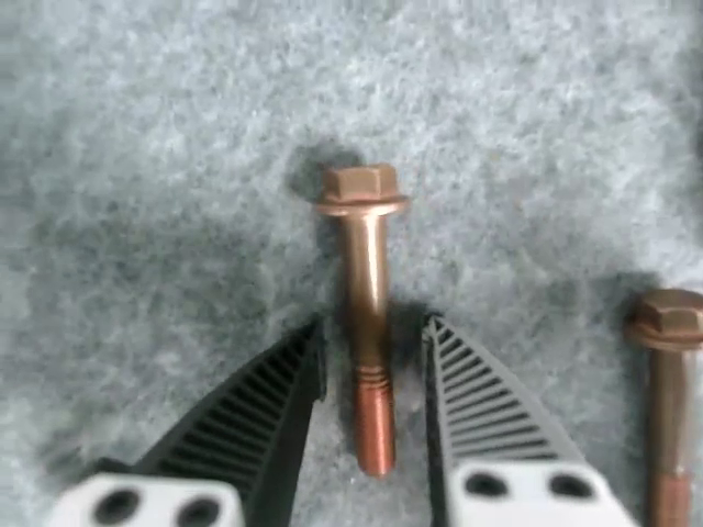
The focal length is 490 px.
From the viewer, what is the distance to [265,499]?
0.082 metres

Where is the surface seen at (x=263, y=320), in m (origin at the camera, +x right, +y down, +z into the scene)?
(-0.022, 0.014, 0.125)

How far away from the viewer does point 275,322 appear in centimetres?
12.5

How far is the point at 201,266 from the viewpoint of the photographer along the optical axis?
0.122 meters

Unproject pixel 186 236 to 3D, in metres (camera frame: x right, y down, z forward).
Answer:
(-0.040, -0.007, 0.121)

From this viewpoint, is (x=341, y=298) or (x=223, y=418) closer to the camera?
(x=223, y=418)

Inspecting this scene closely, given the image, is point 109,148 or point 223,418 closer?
point 223,418

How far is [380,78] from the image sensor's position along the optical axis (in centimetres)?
11.9

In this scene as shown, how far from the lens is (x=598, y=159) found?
12.5cm

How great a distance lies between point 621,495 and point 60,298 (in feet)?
0.512

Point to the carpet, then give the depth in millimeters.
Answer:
[133,165], 118 millimeters

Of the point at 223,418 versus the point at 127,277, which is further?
the point at 127,277

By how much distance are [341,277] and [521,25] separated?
0.075 metres

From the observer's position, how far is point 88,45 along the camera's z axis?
11.5 centimetres

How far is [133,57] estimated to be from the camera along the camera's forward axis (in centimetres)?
11.5

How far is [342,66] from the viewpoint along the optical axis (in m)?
0.118

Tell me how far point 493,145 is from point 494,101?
0.010 metres

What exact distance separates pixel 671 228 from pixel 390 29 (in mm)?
87
